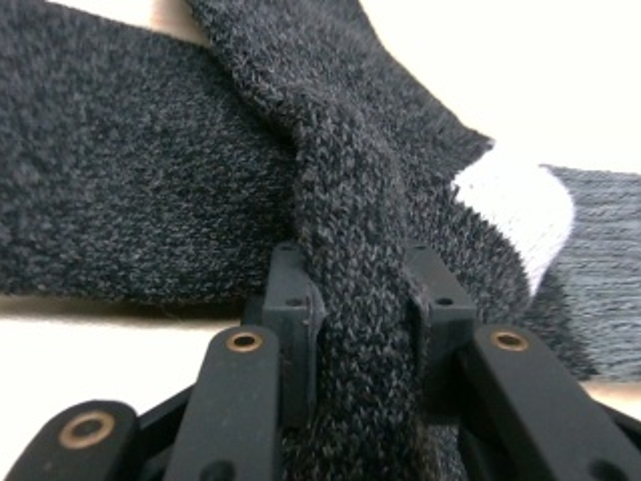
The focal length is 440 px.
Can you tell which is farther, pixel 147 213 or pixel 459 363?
pixel 147 213

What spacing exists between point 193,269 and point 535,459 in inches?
2.97

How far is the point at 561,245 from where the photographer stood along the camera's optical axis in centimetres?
16.5

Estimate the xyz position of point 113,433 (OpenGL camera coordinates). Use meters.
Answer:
(-0.026, -0.025, -0.055)

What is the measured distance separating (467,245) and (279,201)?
5.8 cm

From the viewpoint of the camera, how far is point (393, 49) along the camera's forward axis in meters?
0.19

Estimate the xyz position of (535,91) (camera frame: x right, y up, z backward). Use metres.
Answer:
(0.103, 0.072, -0.209)

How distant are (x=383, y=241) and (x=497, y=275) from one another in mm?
65

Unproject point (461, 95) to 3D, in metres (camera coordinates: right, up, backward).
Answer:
(0.061, 0.063, -0.188)

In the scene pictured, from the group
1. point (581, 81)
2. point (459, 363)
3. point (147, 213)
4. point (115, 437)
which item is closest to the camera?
point (115, 437)

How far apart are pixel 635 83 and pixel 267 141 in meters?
0.23

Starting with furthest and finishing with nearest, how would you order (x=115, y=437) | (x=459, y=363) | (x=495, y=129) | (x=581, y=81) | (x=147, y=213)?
1. (x=581, y=81)
2. (x=495, y=129)
3. (x=147, y=213)
4. (x=459, y=363)
5. (x=115, y=437)

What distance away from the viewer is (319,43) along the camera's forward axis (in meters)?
0.16

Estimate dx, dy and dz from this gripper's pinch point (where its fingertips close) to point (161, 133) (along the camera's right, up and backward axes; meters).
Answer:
(-0.055, 0.039, -0.013)

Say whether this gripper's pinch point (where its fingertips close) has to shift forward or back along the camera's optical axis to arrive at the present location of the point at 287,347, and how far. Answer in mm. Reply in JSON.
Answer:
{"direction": "back", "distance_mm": 39}

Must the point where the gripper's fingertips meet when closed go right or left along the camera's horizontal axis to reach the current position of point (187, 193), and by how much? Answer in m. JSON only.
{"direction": "left", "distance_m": 0.043}

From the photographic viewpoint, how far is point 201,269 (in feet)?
0.33

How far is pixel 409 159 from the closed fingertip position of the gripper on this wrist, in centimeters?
5.0

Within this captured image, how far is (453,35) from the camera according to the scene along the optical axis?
0.677 ft

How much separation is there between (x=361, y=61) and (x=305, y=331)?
12.6 cm

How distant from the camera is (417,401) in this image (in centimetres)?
7.5

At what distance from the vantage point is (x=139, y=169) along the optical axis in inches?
4.53

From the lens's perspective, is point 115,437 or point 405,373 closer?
point 115,437

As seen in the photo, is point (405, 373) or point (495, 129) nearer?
point (405, 373)

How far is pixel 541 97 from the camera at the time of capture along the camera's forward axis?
0.683 ft

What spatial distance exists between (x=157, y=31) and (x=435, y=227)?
123mm

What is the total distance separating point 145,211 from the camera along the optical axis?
0.345ft
